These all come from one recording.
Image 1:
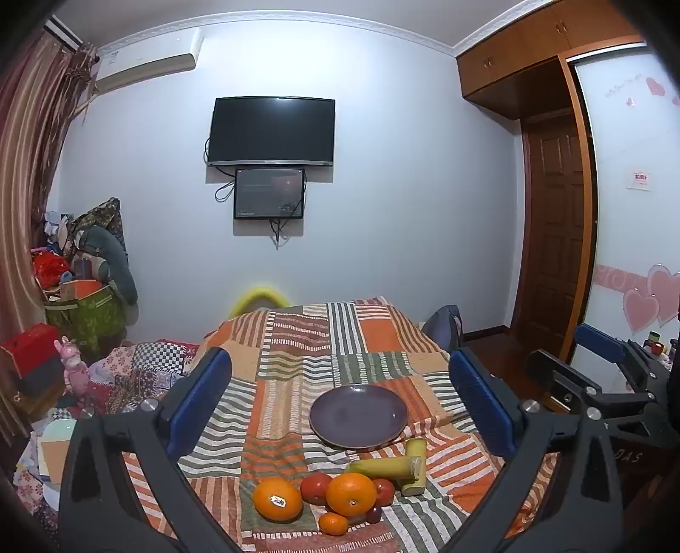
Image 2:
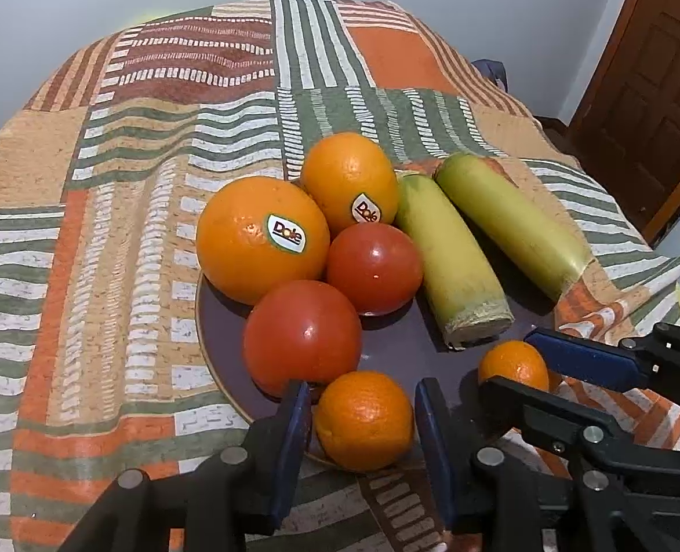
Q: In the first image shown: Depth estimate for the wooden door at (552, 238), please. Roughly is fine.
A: 1.6 m or so.
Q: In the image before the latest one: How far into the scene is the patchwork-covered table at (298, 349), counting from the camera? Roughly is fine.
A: I'd estimate 0.7 m.
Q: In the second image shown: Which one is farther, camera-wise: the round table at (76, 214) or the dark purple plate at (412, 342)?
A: The round table is further away.
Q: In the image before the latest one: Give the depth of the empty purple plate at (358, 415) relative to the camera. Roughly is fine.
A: Roughly 0.5 m.
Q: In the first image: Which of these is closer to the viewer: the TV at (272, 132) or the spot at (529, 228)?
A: That would be the TV at (272, 132).
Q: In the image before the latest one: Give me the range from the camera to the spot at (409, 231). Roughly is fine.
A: 1.7 m or so.
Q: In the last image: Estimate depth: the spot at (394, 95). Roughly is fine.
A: About 0.3 m.
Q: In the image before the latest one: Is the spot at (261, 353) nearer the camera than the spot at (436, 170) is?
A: yes
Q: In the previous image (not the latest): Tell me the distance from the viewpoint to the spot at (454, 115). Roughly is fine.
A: Around 1.6 m.
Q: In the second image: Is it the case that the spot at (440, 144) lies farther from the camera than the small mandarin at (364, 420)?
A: yes
